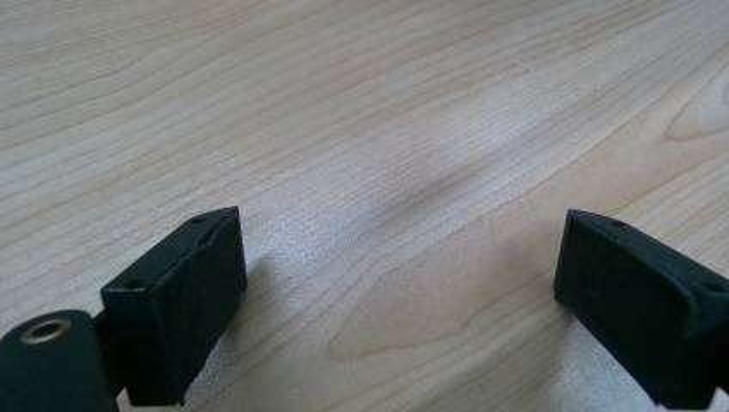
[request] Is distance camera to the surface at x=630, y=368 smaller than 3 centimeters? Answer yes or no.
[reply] No
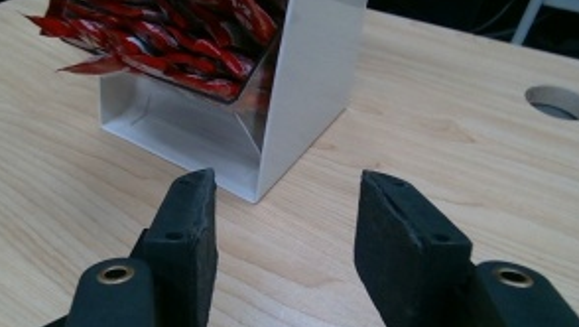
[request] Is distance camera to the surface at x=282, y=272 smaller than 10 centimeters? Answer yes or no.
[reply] No
